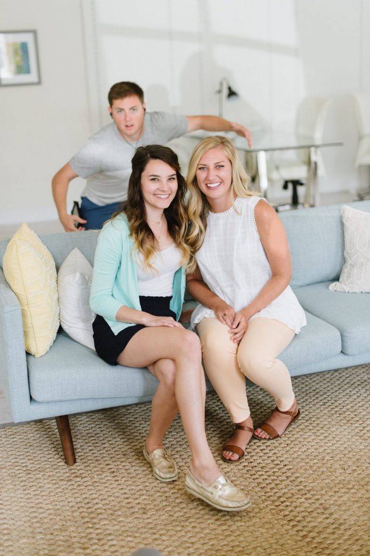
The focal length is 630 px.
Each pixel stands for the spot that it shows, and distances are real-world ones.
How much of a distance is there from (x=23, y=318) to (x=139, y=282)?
427 mm

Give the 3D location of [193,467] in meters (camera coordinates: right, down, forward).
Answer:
(0.03, 0.59, 1.98)

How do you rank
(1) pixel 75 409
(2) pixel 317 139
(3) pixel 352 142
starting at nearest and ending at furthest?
(1) pixel 75 409, (2) pixel 317 139, (3) pixel 352 142

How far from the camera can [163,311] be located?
229cm

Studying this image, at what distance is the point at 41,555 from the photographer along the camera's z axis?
179 centimetres

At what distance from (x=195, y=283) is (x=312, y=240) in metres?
0.65

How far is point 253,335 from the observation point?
2221mm

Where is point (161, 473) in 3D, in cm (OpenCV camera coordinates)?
(-8, 65, 211)

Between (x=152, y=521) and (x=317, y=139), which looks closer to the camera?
(x=152, y=521)

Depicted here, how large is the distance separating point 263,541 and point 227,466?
1.27 ft

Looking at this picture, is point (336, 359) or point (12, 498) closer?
point (12, 498)

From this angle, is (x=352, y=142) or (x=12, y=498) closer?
(x=12, y=498)

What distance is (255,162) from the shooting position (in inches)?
213

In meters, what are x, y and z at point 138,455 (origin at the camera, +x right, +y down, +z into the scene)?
(-0.17, 0.64, 2.28)

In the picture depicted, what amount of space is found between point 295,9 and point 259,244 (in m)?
4.50

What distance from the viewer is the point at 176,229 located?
232 centimetres

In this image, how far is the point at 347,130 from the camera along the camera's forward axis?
257 inches

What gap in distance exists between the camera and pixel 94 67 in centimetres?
575

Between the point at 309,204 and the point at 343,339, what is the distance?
278cm

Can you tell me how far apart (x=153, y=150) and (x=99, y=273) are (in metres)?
0.47

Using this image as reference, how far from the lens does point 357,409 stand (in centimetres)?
253

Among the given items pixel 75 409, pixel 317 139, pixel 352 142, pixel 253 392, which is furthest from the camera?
pixel 352 142

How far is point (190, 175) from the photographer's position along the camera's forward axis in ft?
7.74
